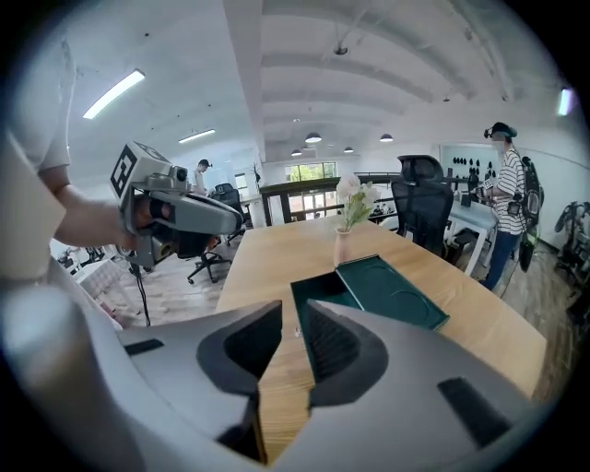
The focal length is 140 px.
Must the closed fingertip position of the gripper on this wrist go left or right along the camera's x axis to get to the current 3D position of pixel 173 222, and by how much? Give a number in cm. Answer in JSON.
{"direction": "left", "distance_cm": 12.5}

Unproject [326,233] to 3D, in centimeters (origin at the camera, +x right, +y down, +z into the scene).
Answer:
(17.3, -0.2, 73.6)

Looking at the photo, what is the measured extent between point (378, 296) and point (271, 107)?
5.234 meters

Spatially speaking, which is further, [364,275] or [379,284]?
[364,275]

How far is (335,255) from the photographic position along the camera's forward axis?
1.490 feet

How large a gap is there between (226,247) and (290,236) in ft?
7.246

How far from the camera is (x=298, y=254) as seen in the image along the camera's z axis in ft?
1.889

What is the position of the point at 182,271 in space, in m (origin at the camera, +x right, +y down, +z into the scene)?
(-1.840, 0.613, 1.873)

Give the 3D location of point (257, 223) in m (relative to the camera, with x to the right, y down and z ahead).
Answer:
(-0.897, -0.256, 3.304)

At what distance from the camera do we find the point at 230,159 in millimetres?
4487

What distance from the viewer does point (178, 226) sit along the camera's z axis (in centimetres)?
12.6

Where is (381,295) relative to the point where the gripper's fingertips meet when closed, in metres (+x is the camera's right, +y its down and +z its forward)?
(0.187, 0.075, 0.142)

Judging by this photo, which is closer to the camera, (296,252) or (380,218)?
(296,252)

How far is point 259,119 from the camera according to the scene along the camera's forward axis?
195.0 centimetres

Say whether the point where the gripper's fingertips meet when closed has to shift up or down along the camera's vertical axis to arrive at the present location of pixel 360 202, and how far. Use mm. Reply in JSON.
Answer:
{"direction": "up", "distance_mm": 143}

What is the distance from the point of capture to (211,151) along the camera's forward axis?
13.519ft

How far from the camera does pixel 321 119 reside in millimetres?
4315

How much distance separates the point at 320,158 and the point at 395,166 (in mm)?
3270

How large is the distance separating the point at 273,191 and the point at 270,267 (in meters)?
0.656

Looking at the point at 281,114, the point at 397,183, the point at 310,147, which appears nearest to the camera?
the point at 397,183

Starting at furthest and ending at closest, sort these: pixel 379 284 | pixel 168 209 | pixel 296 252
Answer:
1. pixel 296 252
2. pixel 379 284
3. pixel 168 209

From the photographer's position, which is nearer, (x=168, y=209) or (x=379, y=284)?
(x=168, y=209)

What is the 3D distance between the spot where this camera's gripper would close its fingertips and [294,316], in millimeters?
255

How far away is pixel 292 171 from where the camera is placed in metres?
5.986

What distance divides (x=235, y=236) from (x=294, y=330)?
2.700 m

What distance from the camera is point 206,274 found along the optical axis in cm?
178.0

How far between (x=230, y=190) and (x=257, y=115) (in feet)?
4.343
